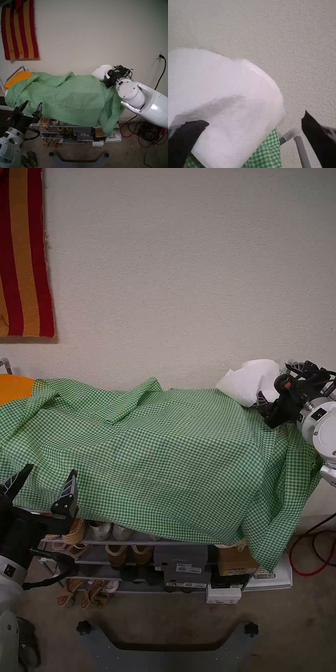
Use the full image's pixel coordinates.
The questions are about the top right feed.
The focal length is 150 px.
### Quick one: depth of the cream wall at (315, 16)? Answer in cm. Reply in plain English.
Its depth is about 29.4 centimeters.

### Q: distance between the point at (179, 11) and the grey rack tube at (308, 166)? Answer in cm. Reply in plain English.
~37.9 centimeters

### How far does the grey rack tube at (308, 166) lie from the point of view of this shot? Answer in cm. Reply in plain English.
Approximately 21.1 centimeters.

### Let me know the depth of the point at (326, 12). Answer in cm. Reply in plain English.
Roughly 29.1 centimeters.

